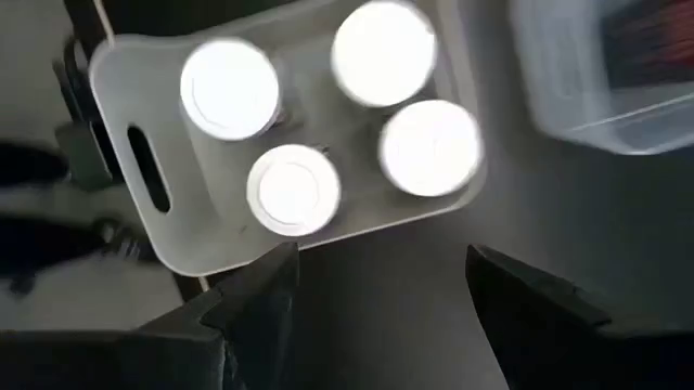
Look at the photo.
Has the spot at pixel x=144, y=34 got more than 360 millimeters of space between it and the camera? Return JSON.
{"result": false}
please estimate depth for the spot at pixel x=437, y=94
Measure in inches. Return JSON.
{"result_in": 9.9}
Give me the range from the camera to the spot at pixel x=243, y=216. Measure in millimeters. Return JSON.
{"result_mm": 269}
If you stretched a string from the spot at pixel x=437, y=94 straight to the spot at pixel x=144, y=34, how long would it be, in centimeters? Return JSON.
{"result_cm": 20.8}
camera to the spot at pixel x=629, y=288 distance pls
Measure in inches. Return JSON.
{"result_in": 11.3}
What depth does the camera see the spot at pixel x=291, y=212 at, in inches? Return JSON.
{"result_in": 6.1}
